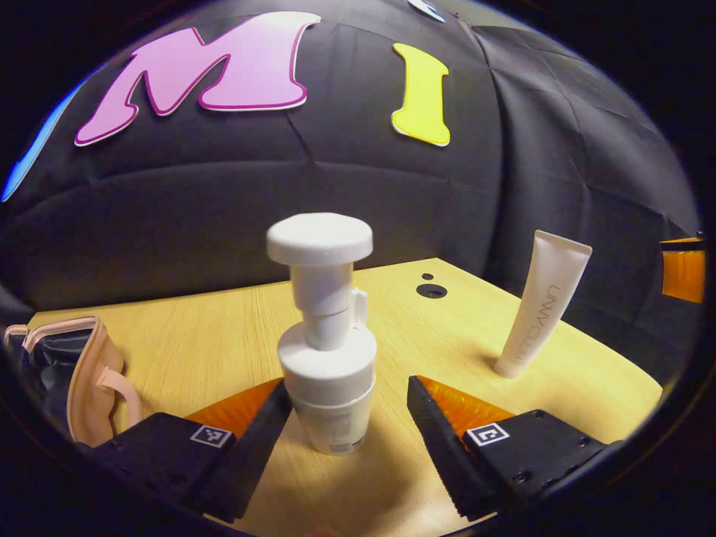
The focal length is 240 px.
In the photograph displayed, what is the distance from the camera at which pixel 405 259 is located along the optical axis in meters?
0.531

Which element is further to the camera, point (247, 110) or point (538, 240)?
point (247, 110)

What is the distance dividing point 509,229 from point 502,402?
0.571m

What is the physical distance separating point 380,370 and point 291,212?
0.279 m

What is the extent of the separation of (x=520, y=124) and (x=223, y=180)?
2.410ft

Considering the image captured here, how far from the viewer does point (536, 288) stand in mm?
173

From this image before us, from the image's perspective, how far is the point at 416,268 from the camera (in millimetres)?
518

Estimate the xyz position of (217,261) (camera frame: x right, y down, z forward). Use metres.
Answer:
(-0.225, -0.014, 0.342)

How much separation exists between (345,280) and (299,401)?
73 millimetres

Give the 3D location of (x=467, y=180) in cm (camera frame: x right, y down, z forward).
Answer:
(25.6, -23.6, 49.0)

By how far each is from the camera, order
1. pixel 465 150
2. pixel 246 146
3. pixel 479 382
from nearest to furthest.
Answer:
pixel 479 382 → pixel 246 146 → pixel 465 150

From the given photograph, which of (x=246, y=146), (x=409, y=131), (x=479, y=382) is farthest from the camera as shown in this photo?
(x=409, y=131)

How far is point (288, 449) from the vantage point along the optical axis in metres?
0.134

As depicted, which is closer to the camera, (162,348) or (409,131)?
(162,348)

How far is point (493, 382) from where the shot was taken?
0.202m

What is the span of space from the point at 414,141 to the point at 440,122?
0.097 meters

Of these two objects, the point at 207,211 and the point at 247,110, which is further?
the point at 207,211

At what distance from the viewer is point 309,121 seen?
0.939 ft

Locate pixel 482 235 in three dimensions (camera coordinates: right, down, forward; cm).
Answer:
(34.2, -10.5, 60.0)

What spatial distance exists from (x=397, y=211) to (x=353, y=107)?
23.5 cm

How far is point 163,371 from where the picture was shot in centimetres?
18.5

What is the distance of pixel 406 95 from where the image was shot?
32.9 centimetres

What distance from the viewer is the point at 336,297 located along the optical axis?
0.269ft
